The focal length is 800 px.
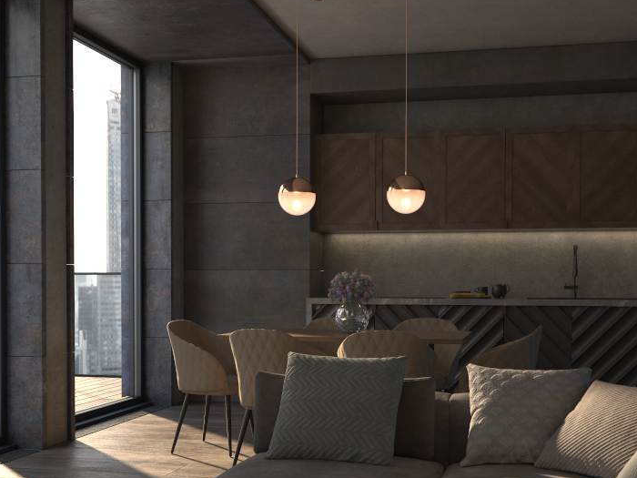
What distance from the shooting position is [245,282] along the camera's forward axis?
7.28 metres

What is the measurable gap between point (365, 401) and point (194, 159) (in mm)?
4708

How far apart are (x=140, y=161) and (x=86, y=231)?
1.05 m

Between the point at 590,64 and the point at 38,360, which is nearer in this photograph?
the point at 38,360

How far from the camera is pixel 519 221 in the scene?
6829 mm

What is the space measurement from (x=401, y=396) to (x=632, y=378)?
3.78 m

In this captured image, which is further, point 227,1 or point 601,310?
point 601,310

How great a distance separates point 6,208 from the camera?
5346mm

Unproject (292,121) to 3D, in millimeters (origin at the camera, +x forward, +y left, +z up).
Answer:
(7247, 224, 1033)

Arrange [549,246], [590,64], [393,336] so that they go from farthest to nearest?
[549,246], [590,64], [393,336]

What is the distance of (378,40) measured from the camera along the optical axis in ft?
21.9

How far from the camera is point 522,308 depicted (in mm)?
6569

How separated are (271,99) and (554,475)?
16.8 feet

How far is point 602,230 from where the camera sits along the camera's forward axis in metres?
6.97

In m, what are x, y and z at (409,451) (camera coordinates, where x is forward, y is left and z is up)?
(3.25, -0.38, -0.88)

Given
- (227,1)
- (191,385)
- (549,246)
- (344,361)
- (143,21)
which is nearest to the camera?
(344,361)

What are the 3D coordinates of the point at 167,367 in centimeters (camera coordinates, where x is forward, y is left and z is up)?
(707, 132, -113)

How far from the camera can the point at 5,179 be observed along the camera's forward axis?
536cm

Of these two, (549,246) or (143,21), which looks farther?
(549,246)

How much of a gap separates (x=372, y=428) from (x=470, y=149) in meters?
4.32

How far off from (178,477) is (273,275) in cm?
299

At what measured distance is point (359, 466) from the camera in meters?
2.99

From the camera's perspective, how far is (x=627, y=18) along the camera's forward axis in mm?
6011
